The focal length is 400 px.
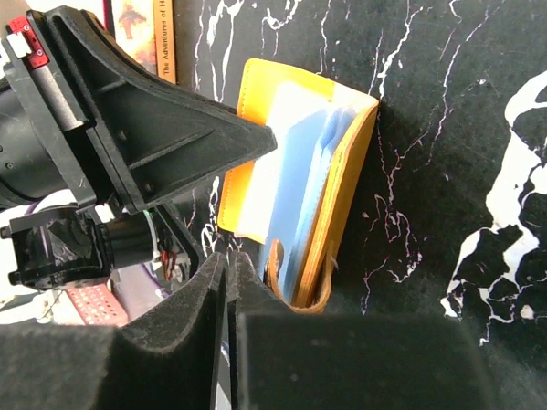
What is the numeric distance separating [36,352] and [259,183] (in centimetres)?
19.7

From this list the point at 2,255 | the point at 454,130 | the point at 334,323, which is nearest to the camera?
the point at 334,323

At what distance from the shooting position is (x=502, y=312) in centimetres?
13.8

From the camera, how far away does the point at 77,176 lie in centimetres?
18.1

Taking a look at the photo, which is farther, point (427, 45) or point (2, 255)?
point (2, 255)

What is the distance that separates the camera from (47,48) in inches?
6.48

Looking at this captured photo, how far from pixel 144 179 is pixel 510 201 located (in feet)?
0.532

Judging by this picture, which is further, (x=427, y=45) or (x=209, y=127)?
(x=209, y=127)

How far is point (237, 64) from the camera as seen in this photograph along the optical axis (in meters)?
0.254

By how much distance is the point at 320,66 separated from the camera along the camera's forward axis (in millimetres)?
191

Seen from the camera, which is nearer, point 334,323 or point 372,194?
point 334,323

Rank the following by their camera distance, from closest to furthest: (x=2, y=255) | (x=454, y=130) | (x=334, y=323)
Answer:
(x=334, y=323) < (x=454, y=130) < (x=2, y=255)

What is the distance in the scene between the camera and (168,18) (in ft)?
1.053

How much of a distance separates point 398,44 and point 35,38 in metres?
0.150

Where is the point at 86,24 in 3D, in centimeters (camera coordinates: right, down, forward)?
(-8.8, -8.5, 18.1)

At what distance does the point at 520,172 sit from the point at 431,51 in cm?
5.1

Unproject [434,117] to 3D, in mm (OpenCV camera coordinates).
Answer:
(58, -32, 147)

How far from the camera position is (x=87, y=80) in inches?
7.07

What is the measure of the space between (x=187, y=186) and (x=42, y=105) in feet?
0.255

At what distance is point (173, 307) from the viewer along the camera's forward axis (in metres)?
0.088

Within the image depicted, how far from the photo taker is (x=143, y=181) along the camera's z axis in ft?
0.670

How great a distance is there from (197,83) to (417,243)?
0.216 m

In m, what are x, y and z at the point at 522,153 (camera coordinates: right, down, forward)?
(0.076, -0.016, 0.125)
